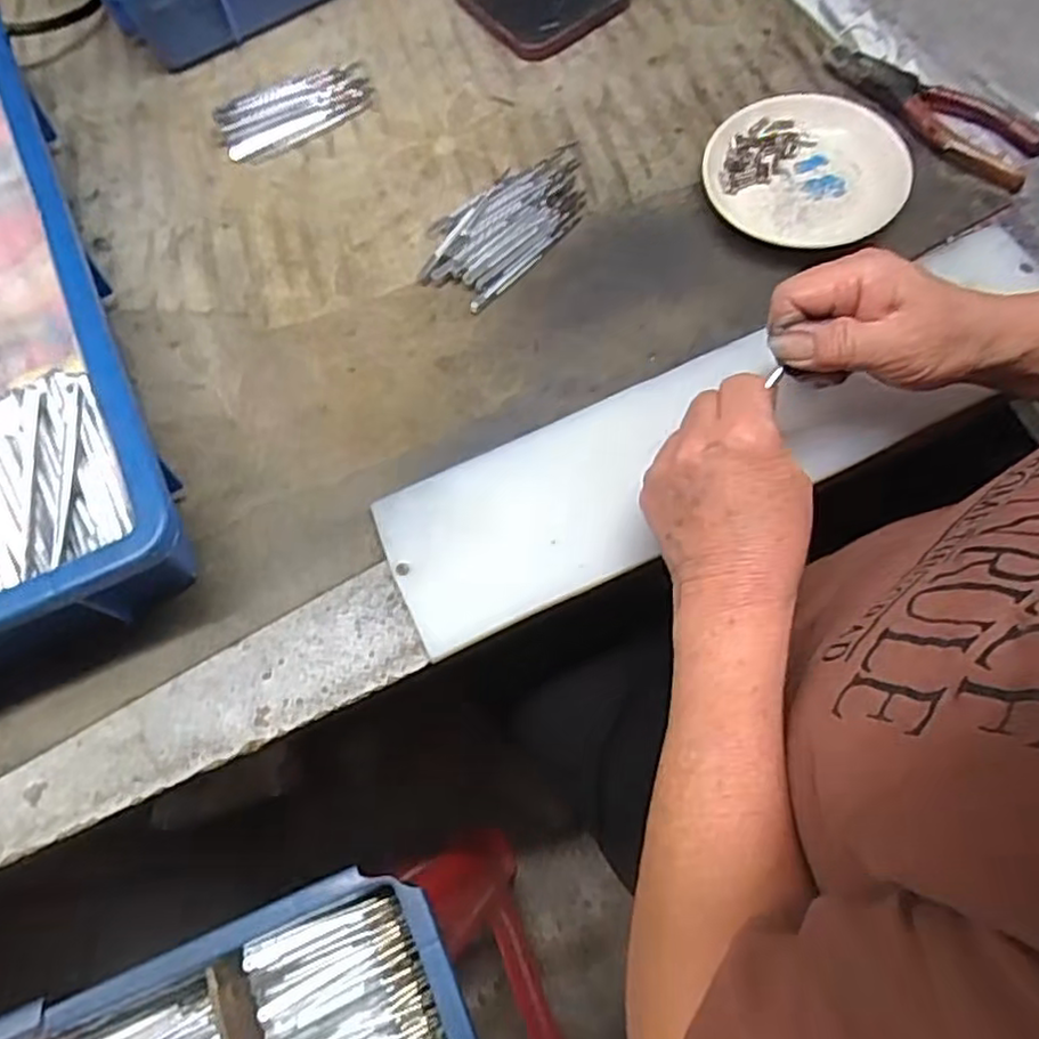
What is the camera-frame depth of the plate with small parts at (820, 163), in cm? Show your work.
Edge pixels: (701, 172), (914, 172)
Physical span across the line of sight ≈ 13.2 cm
Span in pixels = 914 − 701 = 213 px
Focal length ≈ 760 px
Depth = focal length × physical span ÷ span in pixels = 760 × 13.2 ÷ 213 = 47.1 cm
